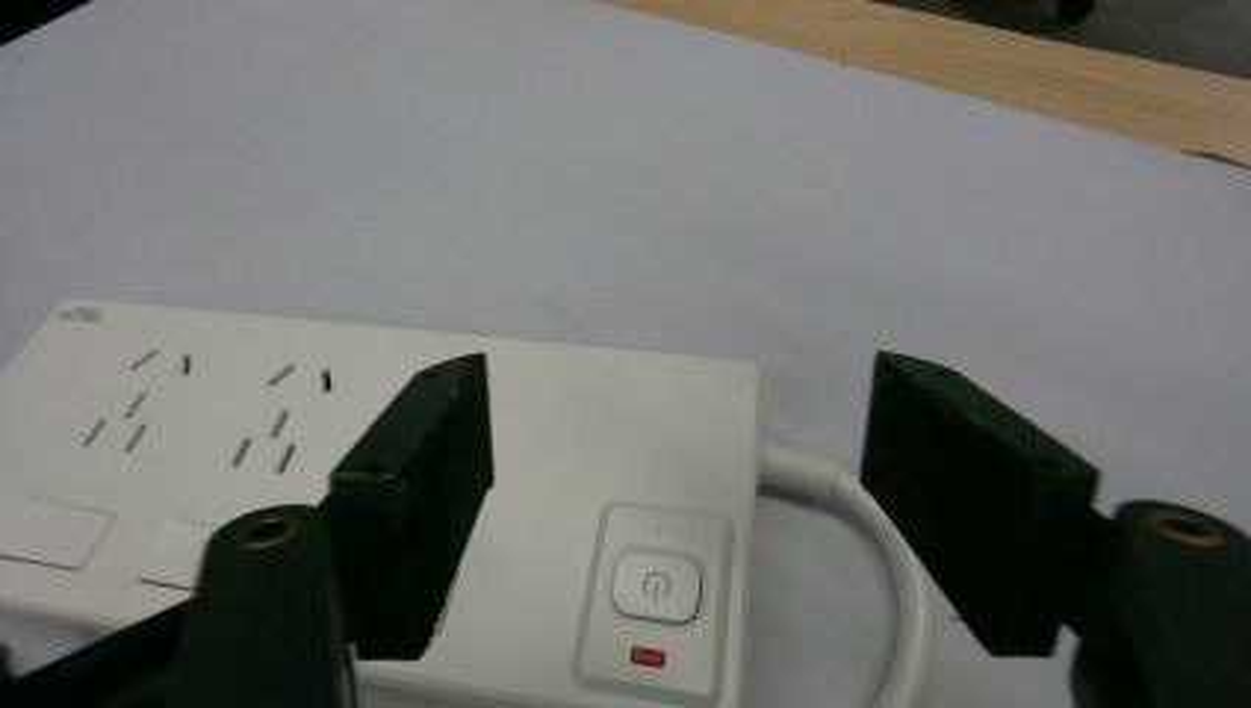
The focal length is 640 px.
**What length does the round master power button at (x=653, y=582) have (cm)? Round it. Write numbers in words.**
Two centimetres.

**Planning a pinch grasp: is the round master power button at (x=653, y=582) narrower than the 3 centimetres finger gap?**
Yes.

